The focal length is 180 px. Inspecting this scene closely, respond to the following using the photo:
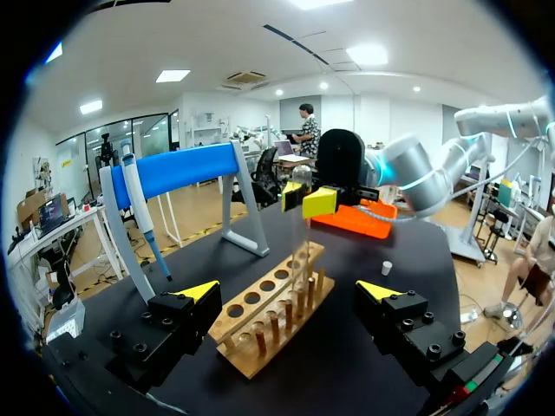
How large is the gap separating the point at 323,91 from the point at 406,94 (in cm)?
238.1

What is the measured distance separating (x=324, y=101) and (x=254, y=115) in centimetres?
229.8

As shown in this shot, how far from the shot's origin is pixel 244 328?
244 millimetres

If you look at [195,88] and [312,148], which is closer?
[312,148]

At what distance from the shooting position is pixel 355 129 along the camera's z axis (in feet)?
15.499

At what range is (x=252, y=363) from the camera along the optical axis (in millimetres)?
188

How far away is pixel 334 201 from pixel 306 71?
168.67 inches

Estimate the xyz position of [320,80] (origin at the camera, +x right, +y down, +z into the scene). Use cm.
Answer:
(78.7, -322.7, 340.0)

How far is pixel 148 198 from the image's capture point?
0.769ft

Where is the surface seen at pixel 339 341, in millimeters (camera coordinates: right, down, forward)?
(82, 194, 230)

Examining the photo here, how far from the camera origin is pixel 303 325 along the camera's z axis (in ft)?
0.870

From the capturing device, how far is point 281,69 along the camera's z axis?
2.971 m

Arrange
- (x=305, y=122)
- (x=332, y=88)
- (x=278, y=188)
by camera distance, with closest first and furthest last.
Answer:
(x=278, y=188)
(x=305, y=122)
(x=332, y=88)

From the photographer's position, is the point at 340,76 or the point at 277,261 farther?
the point at 340,76

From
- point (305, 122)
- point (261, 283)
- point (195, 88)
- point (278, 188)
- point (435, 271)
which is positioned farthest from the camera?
point (195, 88)

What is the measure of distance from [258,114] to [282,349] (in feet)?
20.888

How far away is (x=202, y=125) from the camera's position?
392.9 cm

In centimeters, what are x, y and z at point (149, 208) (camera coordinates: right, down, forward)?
(-272.6, -17.5, 291.5)

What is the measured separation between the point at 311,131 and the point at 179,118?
3520 mm

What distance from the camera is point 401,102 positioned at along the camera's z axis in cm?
345.5

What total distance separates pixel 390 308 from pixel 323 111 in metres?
6.161

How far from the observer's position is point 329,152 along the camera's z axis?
0.833ft

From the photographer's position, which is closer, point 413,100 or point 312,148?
point 312,148
